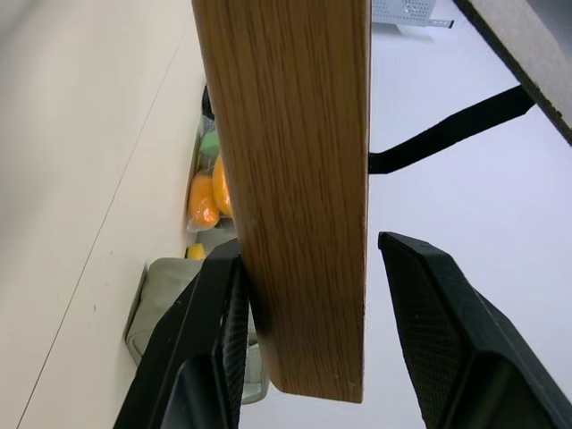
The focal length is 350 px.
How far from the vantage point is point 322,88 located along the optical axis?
0.066 m

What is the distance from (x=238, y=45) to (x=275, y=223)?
0.037m

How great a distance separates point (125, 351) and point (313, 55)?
41.8 cm

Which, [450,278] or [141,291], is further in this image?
[141,291]

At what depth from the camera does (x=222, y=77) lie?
0.070 metres

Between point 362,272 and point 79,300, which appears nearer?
point 362,272

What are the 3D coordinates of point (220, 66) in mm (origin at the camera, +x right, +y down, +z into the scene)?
(-12, -29, 69)

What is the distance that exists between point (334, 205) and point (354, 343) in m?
0.039

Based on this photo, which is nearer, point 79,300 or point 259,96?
point 259,96

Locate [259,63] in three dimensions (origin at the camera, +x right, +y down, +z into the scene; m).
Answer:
(-0.004, -0.029, 0.067)

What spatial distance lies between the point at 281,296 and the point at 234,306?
0.015 metres

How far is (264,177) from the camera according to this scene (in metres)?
0.075

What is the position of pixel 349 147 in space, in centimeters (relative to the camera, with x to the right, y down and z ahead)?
(1.4, -1.3, 6.9)

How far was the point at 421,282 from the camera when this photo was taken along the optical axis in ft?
0.249

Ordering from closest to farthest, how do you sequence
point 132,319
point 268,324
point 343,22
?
point 343,22, point 268,324, point 132,319

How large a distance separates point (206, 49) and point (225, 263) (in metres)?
0.046

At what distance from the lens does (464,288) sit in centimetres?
6.8

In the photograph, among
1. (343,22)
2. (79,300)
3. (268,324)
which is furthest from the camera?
(79,300)

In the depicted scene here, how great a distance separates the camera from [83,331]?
0.951 ft

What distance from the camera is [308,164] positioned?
7.2 cm

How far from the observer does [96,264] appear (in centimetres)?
30.5

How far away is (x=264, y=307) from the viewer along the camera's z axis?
89mm
